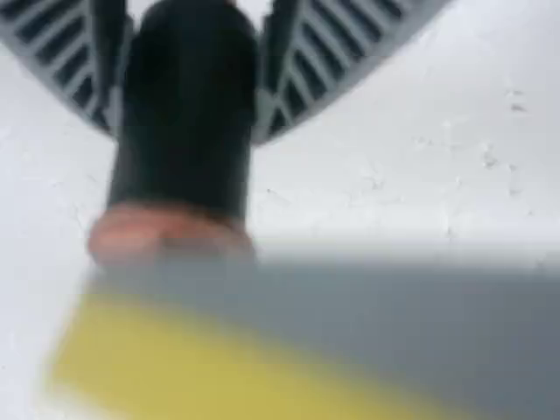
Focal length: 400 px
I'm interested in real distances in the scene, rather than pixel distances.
distance from the spot at pixel (155,186) to the spot at pixel (220,52) is roughly 2 inches
distance from the spot at pixel (267,71) to the spot at pixel (26,169) is roughly 10 inches
distance from the spot at pixel (183,47) to the spot at pixel (102,87) is roughly 1 inch
The picture puts the sleeve @ (183,176) at a depth of 4 inches.
The spot at pixel (26,169) has a depth from the camera of 12 inches.
From where the picture was taken, the spot at pixel (204,124) is about 4 inches away.
